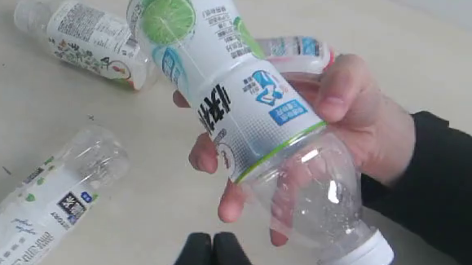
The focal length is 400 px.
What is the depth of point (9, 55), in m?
0.509
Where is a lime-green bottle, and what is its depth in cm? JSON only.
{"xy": [231, 102], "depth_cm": 18.5}
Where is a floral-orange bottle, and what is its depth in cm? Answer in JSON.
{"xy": [85, 39], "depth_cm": 45.6}
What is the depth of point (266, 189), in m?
0.185
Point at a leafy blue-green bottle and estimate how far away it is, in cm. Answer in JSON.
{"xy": [28, 219], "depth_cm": 35.0}
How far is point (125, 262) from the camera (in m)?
0.401
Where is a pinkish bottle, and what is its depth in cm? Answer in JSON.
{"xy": [297, 50], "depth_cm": 46.5}
